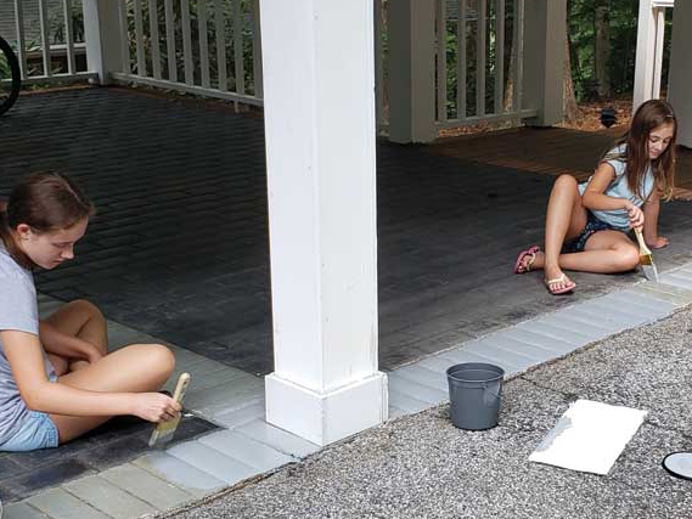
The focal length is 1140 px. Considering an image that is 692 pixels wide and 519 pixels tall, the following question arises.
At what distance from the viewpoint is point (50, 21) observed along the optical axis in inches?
428

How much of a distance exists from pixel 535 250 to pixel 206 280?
1.35 metres

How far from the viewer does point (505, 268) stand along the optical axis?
4.77 metres

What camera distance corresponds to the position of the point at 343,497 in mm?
2858

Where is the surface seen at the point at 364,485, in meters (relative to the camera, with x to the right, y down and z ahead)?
(0.05, 0.58, 2.92)

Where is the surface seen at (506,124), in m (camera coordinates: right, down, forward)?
(1.15, -0.97, 8.24)

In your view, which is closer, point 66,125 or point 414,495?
point 414,495

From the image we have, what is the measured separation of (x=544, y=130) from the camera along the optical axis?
805 centimetres

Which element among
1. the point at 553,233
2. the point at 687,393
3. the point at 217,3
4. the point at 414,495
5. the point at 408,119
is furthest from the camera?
the point at 217,3

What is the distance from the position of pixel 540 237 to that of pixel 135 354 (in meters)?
2.62

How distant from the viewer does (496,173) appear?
665 cm

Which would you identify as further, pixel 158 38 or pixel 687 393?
pixel 158 38

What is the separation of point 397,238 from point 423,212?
0.54 meters

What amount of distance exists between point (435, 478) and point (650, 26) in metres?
5.46

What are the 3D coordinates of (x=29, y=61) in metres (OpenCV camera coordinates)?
(-3.45, -2.16, 12.31)

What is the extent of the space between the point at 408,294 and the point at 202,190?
2110 mm

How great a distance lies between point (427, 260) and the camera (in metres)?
4.89

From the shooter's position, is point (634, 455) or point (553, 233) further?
point (553, 233)

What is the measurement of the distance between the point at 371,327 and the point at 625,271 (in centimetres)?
186

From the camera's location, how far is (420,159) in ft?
23.0

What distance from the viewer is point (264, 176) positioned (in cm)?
663

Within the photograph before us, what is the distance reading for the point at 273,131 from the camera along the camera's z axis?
118 inches

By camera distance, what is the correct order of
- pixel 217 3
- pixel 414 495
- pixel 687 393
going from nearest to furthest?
pixel 414 495 < pixel 687 393 < pixel 217 3
